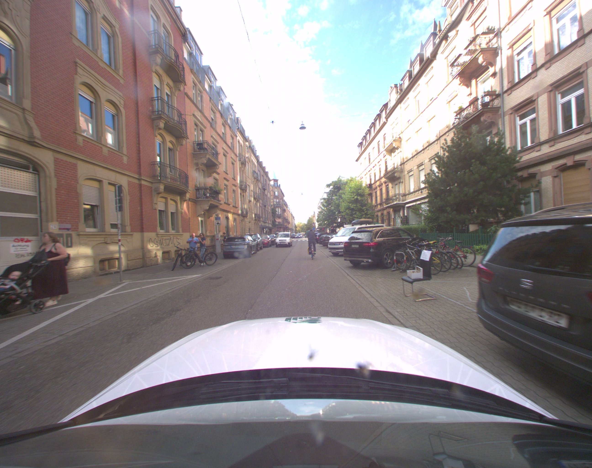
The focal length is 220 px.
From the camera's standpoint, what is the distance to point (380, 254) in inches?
338

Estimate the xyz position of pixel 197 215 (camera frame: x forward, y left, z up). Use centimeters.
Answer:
(1674, 777, 130)

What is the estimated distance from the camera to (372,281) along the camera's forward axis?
666 centimetres

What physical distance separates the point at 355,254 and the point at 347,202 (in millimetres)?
24998

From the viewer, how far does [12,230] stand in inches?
283

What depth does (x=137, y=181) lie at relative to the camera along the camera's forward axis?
36.0 feet

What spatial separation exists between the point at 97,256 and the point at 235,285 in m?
6.17

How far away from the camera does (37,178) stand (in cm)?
702

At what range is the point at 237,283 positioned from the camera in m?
7.10

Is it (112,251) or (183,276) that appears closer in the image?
(183,276)

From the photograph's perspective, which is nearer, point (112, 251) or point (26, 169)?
point (26, 169)

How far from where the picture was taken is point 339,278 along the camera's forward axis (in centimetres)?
742

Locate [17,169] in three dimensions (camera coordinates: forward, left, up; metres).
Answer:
(6.51, 8.30, 1.82)

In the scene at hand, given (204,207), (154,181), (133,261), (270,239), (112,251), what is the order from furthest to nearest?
(270,239) → (204,207) → (154,181) → (133,261) → (112,251)

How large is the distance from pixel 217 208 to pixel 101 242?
33.3 feet

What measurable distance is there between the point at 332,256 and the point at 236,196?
1724 cm

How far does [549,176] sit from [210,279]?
52.4 feet

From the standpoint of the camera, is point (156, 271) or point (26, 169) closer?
point (26, 169)

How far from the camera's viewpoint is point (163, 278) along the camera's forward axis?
8.00 metres

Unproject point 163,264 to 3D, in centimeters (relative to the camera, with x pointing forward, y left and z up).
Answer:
(1206, 745, -170)

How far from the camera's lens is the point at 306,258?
13.9 m

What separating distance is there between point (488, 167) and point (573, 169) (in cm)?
312

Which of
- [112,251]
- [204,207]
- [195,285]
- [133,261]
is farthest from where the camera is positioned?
[204,207]
